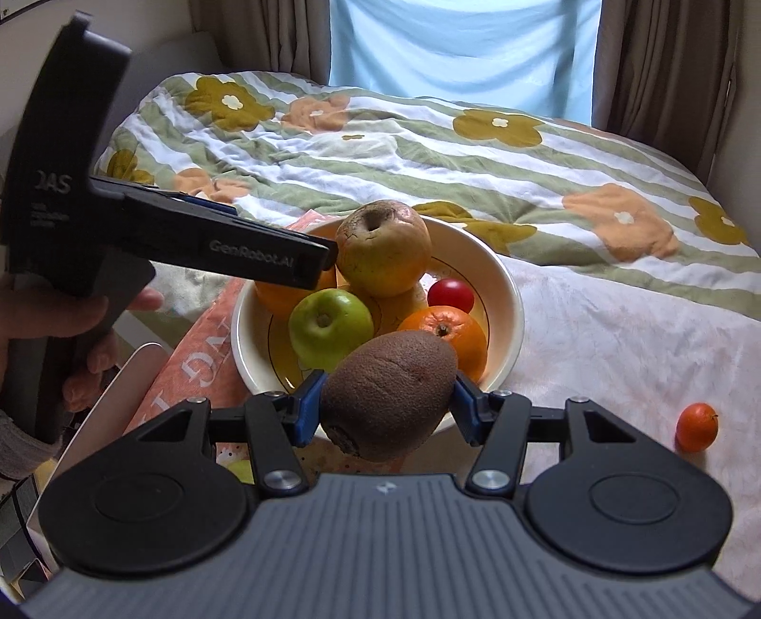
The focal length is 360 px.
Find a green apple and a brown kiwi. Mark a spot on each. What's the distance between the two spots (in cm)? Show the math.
Green apple: at (330, 328), depth ≈ 20.5 cm
Brown kiwi: at (390, 390), depth ≈ 11.5 cm
Offset across the image ≈ 3.5 cm
Depth offset = 20.5 - 11.5 = 9.0 cm
Total distance = sqrt(offset across the image^2 + depth offset^2) = sqrt(3.5^2 + 9.0^2) = 9.7 cm
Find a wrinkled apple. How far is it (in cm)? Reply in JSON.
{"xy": [383, 247], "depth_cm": 23.3}
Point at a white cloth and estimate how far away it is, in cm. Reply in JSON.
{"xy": [618, 343], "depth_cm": 23.6}
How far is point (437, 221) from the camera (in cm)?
29.0
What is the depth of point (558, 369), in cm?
22.8
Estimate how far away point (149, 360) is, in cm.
21.9
